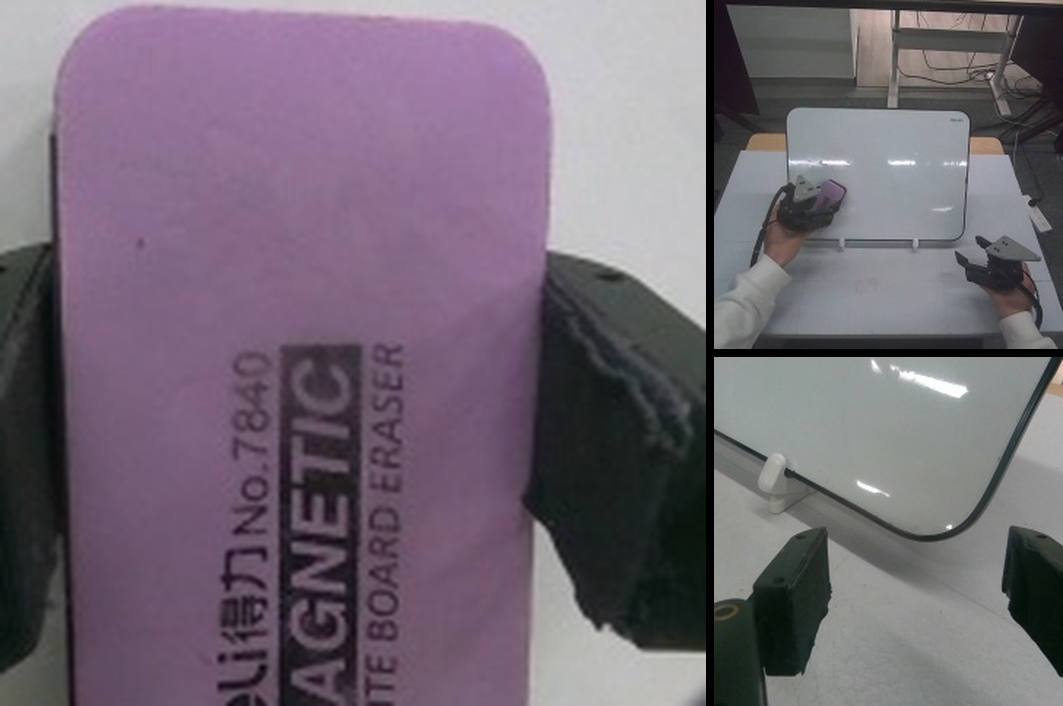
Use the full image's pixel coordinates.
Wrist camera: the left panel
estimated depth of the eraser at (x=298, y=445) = 4.0 in
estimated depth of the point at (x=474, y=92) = 4.1 in
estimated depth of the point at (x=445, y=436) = 4.1 in
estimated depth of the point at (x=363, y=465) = 4.0 in
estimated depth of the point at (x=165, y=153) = 3.7 in
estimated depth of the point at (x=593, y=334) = 3.9 in
